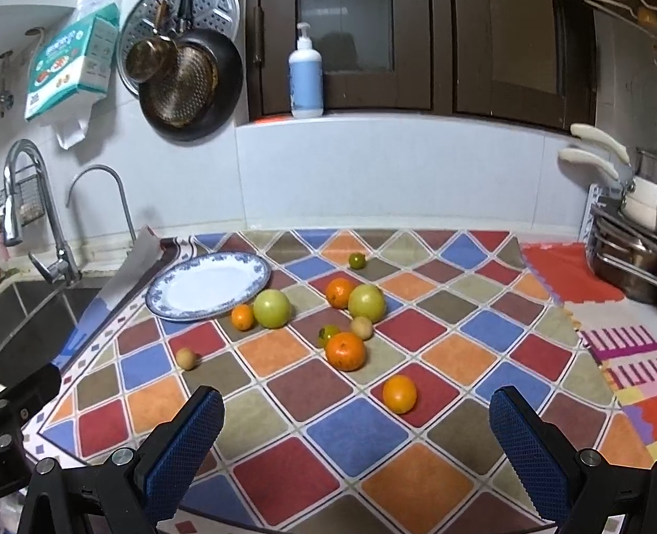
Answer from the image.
* **closer to camera (the spot at x=571, y=282 vs the spot at x=276, y=380):** spot at x=276, y=380
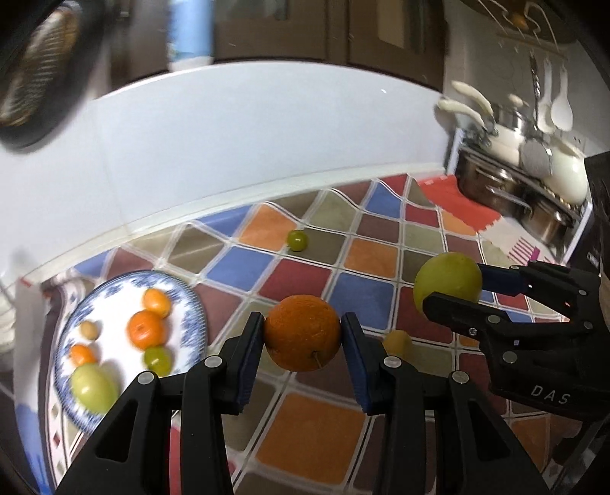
* **closer to camera (the spot at x=303, y=166 vs the spot at x=381, y=442):** spot at x=381, y=442
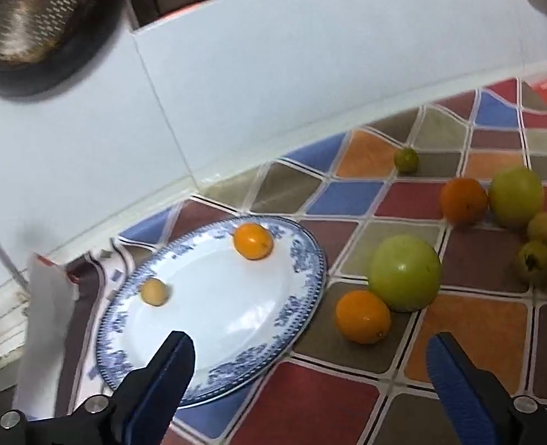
* **closer to camera (the spot at x=472, y=321 vs the spot at x=279, y=279):** spot at x=472, y=321
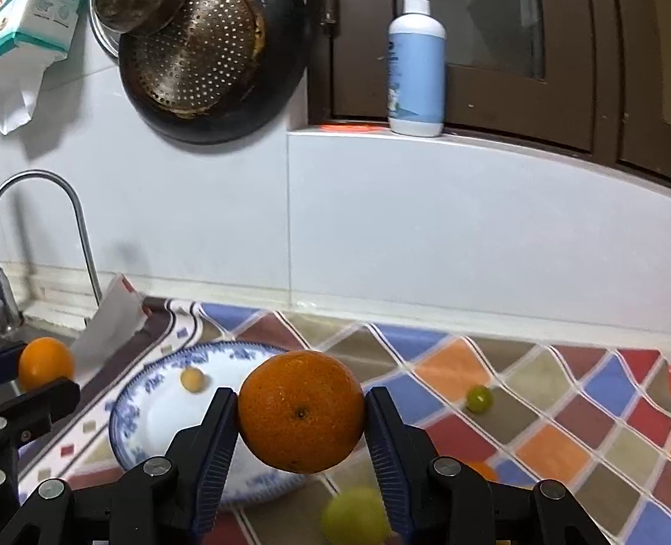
* **closer to camera (the spot at x=415, y=48 vs the spot at x=568, y=356):** spot at x=415, y=48
